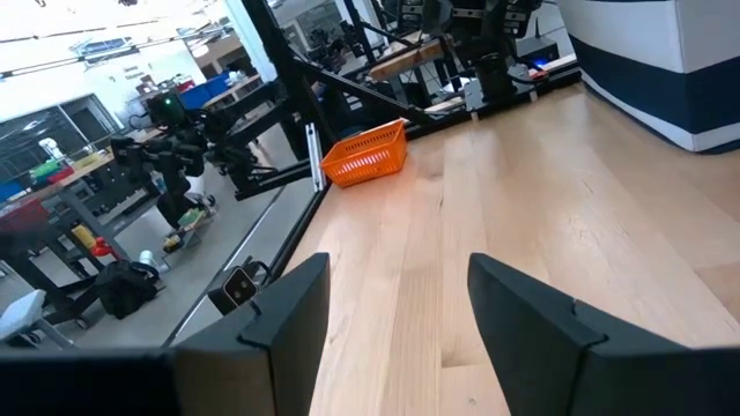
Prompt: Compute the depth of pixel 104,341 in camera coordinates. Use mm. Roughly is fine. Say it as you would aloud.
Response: two thousand six hundred thirty millimetres

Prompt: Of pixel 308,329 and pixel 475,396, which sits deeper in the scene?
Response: pixel 475,396

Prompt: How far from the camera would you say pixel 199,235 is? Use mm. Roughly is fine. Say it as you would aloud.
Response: three thousand seven hundred one millimetres

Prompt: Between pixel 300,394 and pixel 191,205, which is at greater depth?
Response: pixel 191,205

